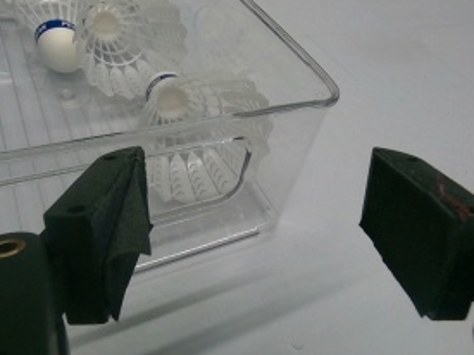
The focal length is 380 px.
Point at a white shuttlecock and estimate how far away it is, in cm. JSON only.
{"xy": [130, 30], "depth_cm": 23.5}
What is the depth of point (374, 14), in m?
0.41
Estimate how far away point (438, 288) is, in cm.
8.0
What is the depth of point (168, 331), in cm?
14.1
